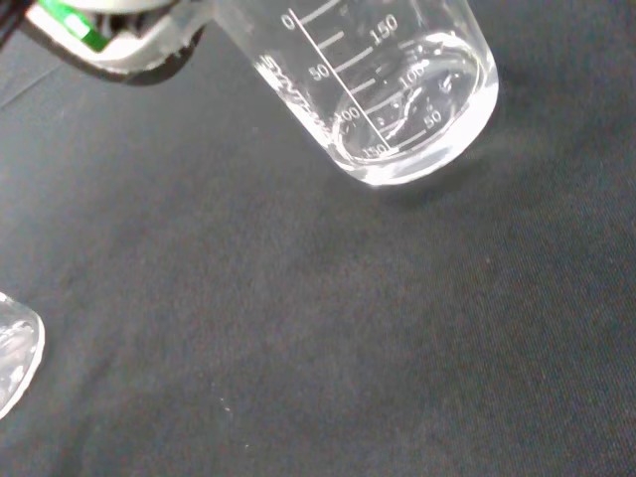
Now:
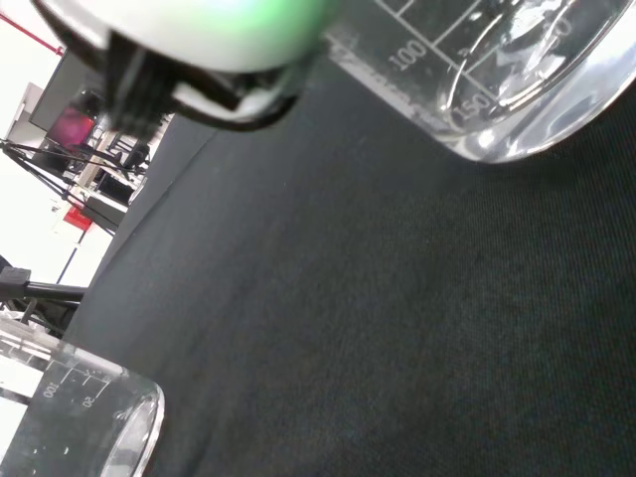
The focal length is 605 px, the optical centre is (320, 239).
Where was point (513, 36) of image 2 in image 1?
[412, 105]
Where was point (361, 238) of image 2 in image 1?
[262, 207]
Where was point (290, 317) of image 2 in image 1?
[194, 261]
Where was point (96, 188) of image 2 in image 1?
out of view
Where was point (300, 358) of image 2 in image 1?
[211, 292]
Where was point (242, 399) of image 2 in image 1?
[149, 323]
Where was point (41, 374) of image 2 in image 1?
out of view
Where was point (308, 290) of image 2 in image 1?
[211, 242]
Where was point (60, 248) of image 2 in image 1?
out of view
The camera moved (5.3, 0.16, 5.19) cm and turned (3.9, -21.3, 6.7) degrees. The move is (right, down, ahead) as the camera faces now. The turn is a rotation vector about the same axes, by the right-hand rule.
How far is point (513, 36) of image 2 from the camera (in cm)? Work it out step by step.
Same point in image 1: (412, 105)
Lens distortion: small
With the camera's turn undone = (412, 105) rotated by (-3.9, 21.3, -6.7) degrees = (648, 108)
Parallax in x = 648 − 513 = 135 px
Pixels from centre = 648 − 320 = 328 px
Depth = (focal length × move right − pixels from centre × move ahead) ÷ parallax = (605 × 5.3 − 328 × 5.19) ÷ 135 = (3206.5 − 1702.32) ÷ 135 = 1504.18 ÷ 135 = 11.1 cm
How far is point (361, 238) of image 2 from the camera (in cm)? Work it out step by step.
Same point in image 1: (262, 207)
Lens distortion: small
With the camera's turn undone = (262, 207) rotated by (-3.9, 21.3, -6.7) degrees = (490, 242)
Parallax in x = 490 − 361 = 129 px
Pixels from centre = 490 − 320 = 170 px
Depth = (focal length × move right − pixels from centre × move ahead) ÷ parallax = (605 × 5.3 − 170 × 5.19) ÷ 129 = (3206.5 − 882.3) ÷ 129 = 2324.2 ÷ 129 = 18.0 cm
